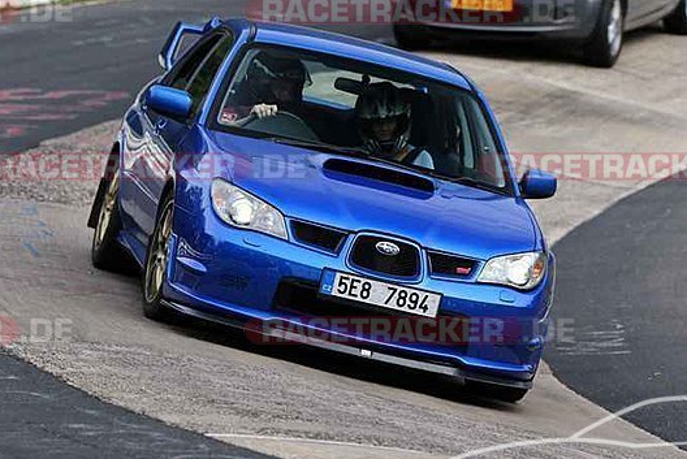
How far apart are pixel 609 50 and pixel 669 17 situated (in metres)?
4.40

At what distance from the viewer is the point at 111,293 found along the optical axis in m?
19.2

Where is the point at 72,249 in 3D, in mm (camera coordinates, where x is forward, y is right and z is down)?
(21877, -1547, 111)

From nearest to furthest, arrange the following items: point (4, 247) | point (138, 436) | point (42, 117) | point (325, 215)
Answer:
point (138, 436) → point (325, 215) → point (4, 247) → point (42, 117)

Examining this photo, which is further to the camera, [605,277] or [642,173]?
[642,173]

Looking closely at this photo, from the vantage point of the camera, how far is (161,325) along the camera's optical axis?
57.6 feet

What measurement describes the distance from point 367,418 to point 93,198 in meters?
11.6

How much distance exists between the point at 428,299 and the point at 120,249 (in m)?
4.05

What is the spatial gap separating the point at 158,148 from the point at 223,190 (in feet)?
6.95

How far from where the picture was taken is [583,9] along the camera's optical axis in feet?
119

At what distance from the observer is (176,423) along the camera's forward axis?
44.2 ft

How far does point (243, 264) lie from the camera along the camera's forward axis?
54.7 ft

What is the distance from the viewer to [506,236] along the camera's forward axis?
17.5 m

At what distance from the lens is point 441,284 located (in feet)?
55.2

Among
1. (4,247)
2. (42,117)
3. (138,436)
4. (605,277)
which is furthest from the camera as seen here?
(42,117)

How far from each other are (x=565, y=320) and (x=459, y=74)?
2961 mm

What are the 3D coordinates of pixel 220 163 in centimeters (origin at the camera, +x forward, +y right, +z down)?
(1756, -56, -30)

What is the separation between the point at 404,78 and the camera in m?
19.6

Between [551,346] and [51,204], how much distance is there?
15.8 ft

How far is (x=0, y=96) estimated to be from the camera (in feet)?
104

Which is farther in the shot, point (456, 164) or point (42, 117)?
point (42, 117)

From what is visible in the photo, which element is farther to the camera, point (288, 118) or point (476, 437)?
point (288, 118)

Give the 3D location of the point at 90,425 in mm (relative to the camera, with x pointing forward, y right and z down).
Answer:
(13125, -865, 672)
